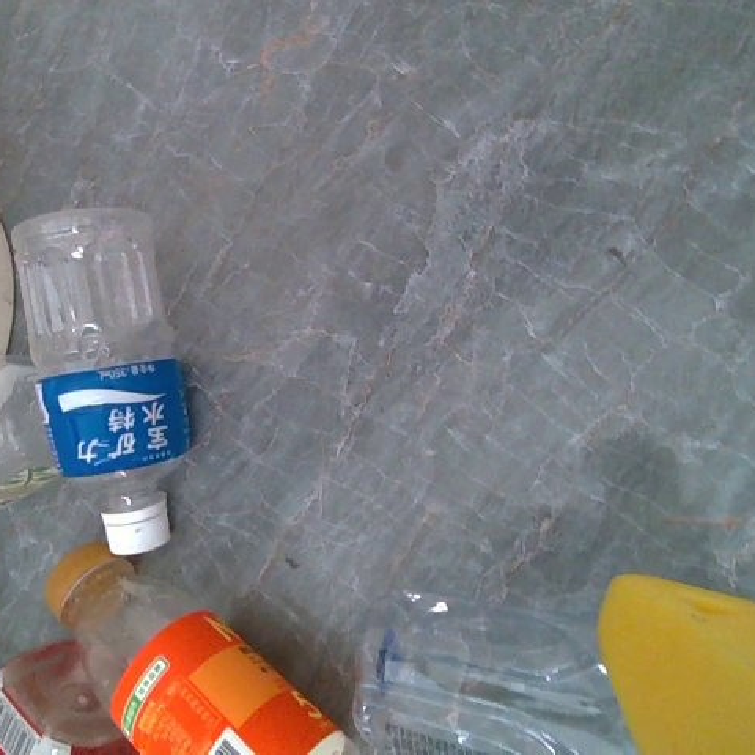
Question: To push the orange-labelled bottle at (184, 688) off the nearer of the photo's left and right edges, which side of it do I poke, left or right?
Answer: Right.

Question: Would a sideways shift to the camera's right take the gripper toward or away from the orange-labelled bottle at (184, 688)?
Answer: Away from.

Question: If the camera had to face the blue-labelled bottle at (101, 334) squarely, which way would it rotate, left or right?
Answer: Left.

